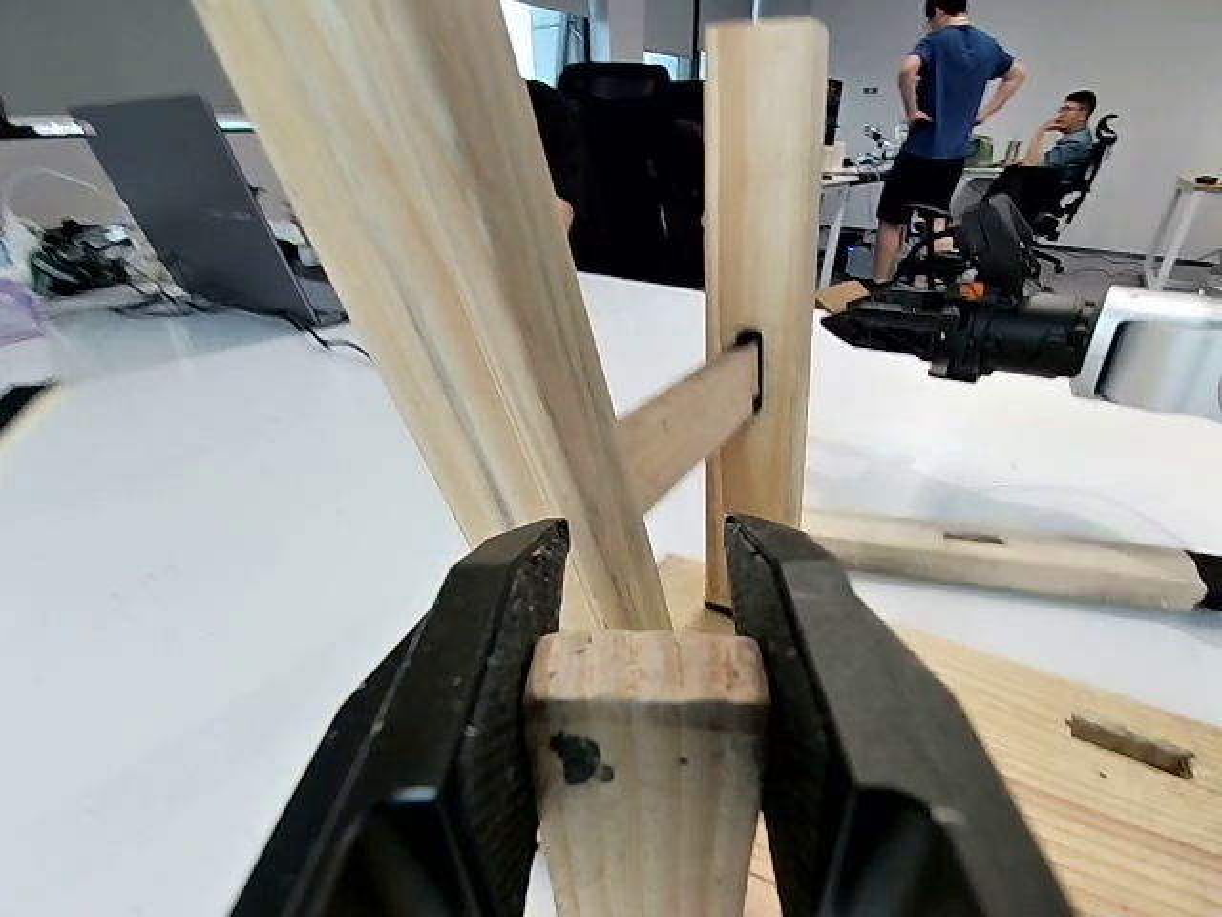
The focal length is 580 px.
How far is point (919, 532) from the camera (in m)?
0.31
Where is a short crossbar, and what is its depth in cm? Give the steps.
Position in the image: (646, 747)
Edges: (535, 773), (760, 773)
Apparent span = 760 - 535 = 225 px
Actual span: about 2.9 cm
Depth = focal length * actual span / apparent span = 580 * 2.9 / 225 = 7.5 cm
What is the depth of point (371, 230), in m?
0.08
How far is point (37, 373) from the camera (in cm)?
55.8
